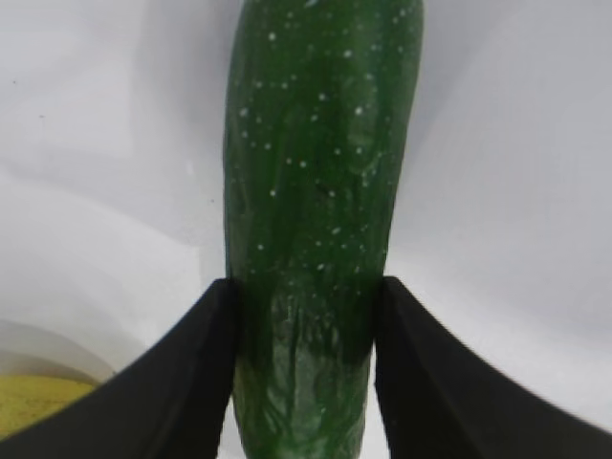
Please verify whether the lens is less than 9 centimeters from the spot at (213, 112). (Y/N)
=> N
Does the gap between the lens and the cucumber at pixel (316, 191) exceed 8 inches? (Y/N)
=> N
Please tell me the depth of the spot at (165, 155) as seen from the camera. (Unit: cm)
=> 13.7 centimeters
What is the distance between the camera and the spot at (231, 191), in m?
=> 0.107 meters
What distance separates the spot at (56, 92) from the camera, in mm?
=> 132 millimeters
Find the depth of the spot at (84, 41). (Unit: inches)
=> 5.0 inches
